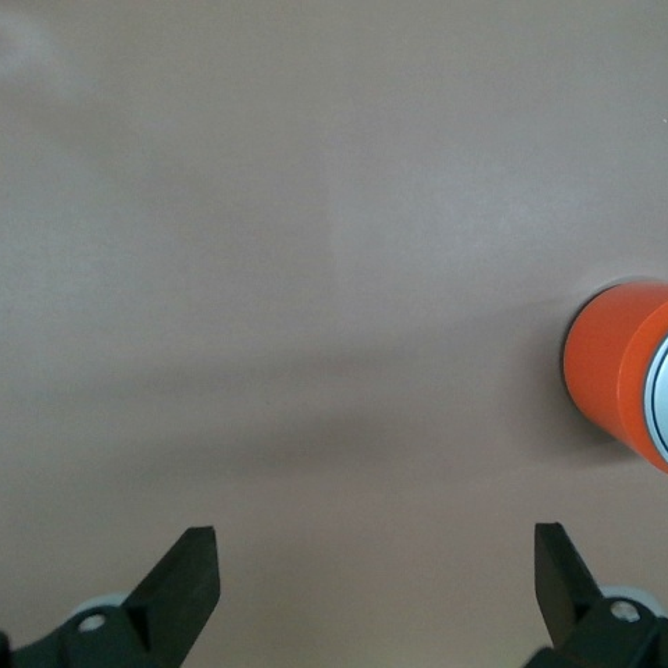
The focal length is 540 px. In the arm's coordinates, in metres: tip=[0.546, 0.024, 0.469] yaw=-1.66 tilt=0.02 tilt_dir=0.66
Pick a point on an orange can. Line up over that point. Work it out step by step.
Orange can: at (660, 390)
Where the gripper would land: (404, 345)
Error right in the image ≈ 0.212 m
Error up in the image ≈ -0.014 m
Image right, in the arm's axes = (cos(yaw), sin(yaw)) = (cos(-1.66), sin(-1.66)) = (-0.089, -0.996)
Image up, in the arm's axes = (-sin(yaw), cos(yaw)) = (0.996, -0.089)
Move = error right × image right + error up × image up = 0.212 × (-0.089, -0.996) + (-0.014) × (0.996, -0.089) = (-0.033, -0.210) m
Goal = tip + move = (0.546, 0.024) + (-0.033, -0.210) = (0.513, -0.186) m
Length of the move = √((-0.033)² + (-0.210)²) = 0.213 m
Already lined up (within 0.02 m)? 0.213 ≥ 0.02, so no
